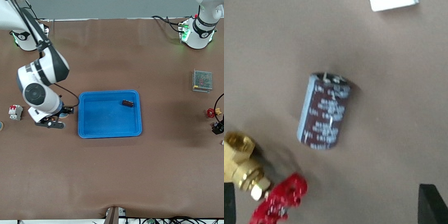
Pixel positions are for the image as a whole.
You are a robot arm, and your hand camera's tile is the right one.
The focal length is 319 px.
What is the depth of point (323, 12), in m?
0.221
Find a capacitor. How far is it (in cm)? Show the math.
Location: (326, 111)
Opposite edges: (303, 106), (343, 116)
Apparent size = √((343 - 303)² + (116 - 106)²) = 41 px
Real size ≈ 2.8 cm
Distance from the camera = focal length · real size / apparent size = 319 · 2.8 / 41 = 21.8 cm
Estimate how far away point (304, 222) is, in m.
0.261
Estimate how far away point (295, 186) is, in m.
0.225
